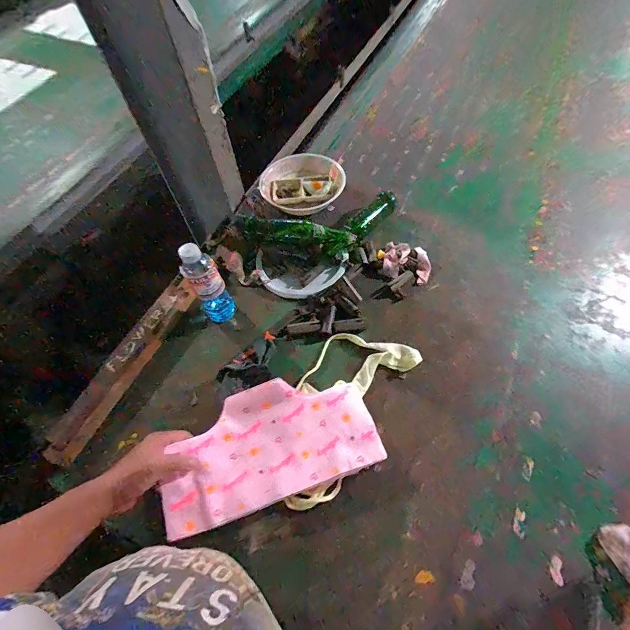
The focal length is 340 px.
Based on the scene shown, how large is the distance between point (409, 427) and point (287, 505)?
0.746 ft

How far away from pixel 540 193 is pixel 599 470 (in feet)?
2.012

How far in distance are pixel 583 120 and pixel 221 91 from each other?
97.6 centimetres

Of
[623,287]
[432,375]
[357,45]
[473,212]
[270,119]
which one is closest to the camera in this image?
[432,375]

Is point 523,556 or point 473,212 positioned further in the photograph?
point 473,212

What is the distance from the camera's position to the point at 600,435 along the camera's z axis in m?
0.536

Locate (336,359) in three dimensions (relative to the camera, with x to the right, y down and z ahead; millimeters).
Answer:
(39, 82, 628)

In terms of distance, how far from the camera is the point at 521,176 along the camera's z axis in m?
0.844

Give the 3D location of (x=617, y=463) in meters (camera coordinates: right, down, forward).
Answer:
(0.452, 0.222, 0.509)

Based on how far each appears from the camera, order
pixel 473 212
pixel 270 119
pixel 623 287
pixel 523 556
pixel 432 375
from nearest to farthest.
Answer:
1. pixel 523 556
2. pixel 432 375
3. pixel 623 287
4. pixel 473 212
5. pixel 270 119

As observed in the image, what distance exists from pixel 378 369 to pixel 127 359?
46.2cm

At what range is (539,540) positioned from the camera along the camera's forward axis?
468 mm

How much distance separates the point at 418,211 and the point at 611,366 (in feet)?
1.543

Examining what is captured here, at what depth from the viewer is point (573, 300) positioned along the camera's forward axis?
2.129 feet

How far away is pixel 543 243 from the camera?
731 millimetres

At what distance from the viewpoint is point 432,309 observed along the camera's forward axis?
67.1 cm

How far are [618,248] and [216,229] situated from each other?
859 millimetres

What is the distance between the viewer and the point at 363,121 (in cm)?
100.5

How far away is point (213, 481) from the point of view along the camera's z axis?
19.59 inches

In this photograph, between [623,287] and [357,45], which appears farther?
[357,45]

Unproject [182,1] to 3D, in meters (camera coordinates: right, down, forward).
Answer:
(-0.174, -0.410, 0.450)

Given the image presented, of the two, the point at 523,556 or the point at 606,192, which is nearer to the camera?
the point at 523,556

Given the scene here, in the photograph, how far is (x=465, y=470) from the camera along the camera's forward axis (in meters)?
0.525
